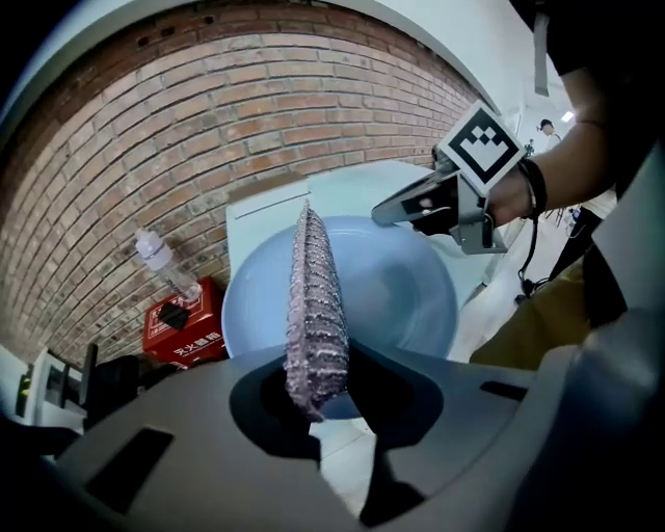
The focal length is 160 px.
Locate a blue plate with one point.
(406, 291)
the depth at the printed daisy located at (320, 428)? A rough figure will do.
not in this picture
